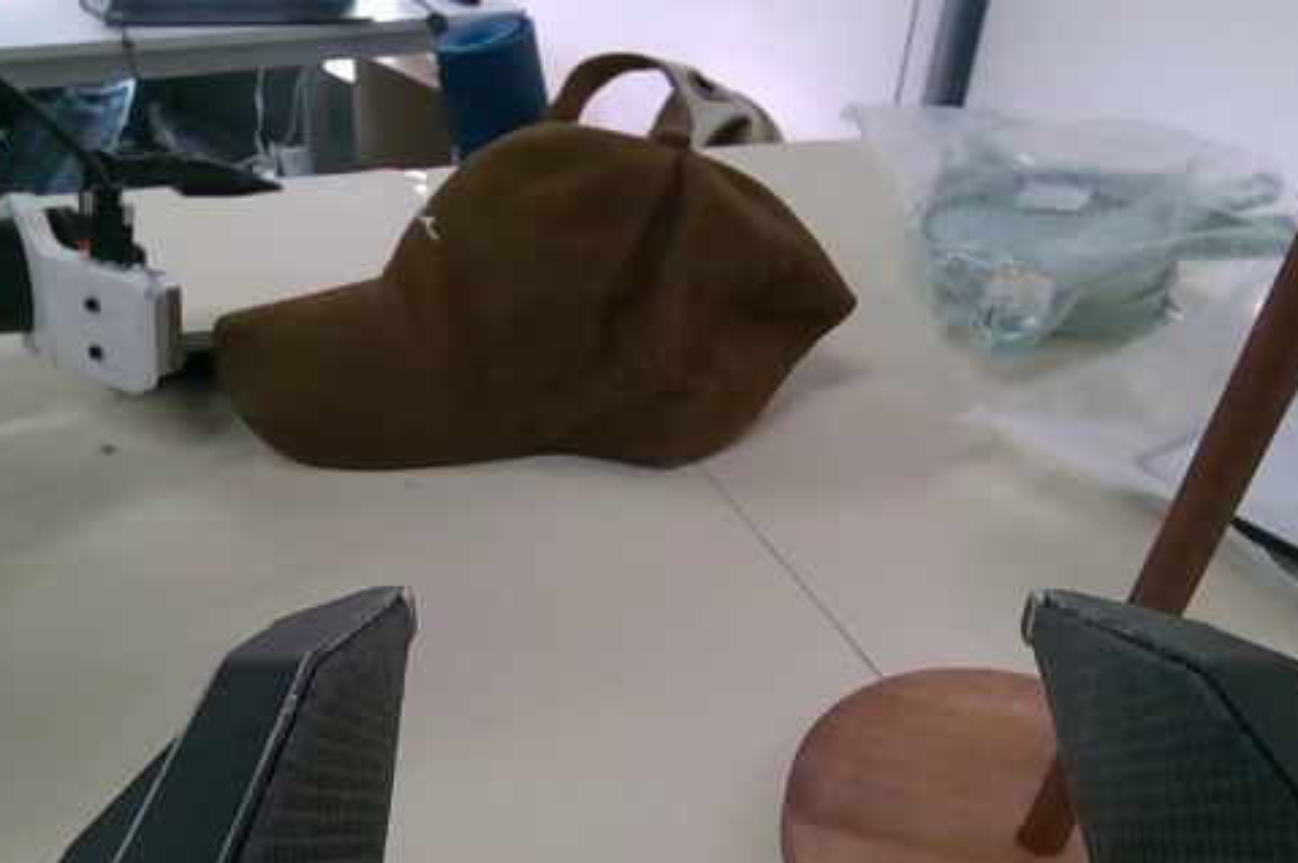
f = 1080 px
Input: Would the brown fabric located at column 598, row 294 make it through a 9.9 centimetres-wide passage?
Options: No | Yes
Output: No
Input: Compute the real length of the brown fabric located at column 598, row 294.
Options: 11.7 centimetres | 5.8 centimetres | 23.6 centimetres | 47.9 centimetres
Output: 23.6 centimetres
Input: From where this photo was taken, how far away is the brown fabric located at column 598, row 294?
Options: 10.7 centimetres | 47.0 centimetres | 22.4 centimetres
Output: 47.0 centimetres
